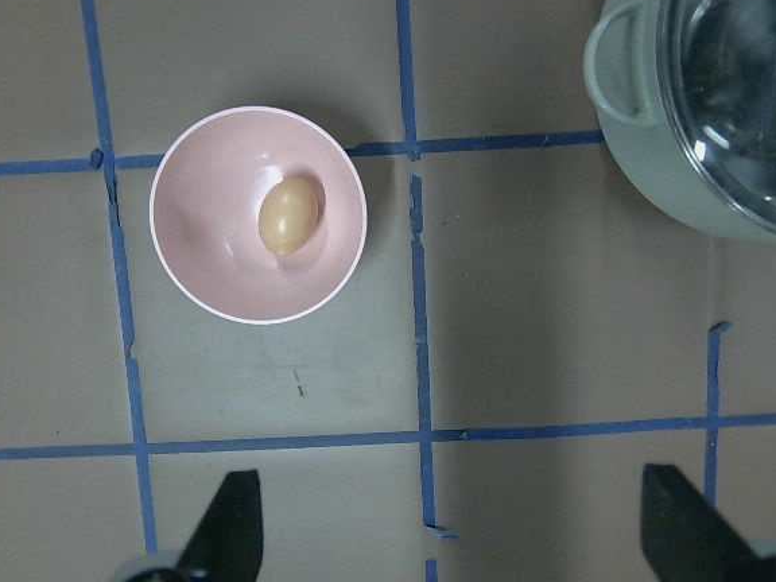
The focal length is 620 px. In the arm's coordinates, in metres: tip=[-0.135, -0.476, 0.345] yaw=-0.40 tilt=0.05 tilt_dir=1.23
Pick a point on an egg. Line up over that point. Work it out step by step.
Egg: pixel (291, 208)
Going straight down, the gripper lands at: (418, 304)
Gap right in the picture ≈ -0.092 m
Gap up in the picture ≈ 0.079 m
Picture right, in the arm's axes = (cos(yaw), sin(yaw)) = (cos(-0.40), sin(-0.40)) = (0.921, -0.389)
Picture up, in the arm's axes = (-sin(yaw), cos(yaw)) = (0.389, 0.921)
Move = gap right × picture right + gap up × picture up = -0.092 × (0.921, -0.389) + 0.079 × (0.389, 0.921) = (-0.054, 0.109) m
New position = tip + move = (-0.135, -0.476) + (-0.054, 0.109) = (-0.189, -0.367) m
Length of the move = √((-0.054)² + 0.109²) = 0.122 m
Lined up before the move (within 0.02 m)? 0.122 ≥ 0.02, so no
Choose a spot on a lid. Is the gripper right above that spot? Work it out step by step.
Lid: pixel (742, 3)
Going straight down, the gripper lands at: (418, 304)
Gap right in the picture ≈ 0.226 m
Gap up in the picture ≈ 0.212 m
Picture right, in the arm's axes = (cos(yaw), sin(yaw)) = (cos(-0.40), sin(-0.40)) = (0.921, -0.389)
Picture up, in the arm's axes = (-sin(yaw), cos(yaw)) = (0.389, 0.921)
Move = gap right × picture right + gap up × picture up = 0.226 × (0.921, -0.389) + 0.212 × (0.389, 0.921) = (0.291, 0.107) m
New position = tip + move = (-0.135, -0.476) + (0.291, 0.107) = (0.156, -0.369) m
Length of the move = √(0.291² + 0.107²) = 0.310 m
Lined up (within 0.02 m)? 0.310 ≥ 0.02, so no
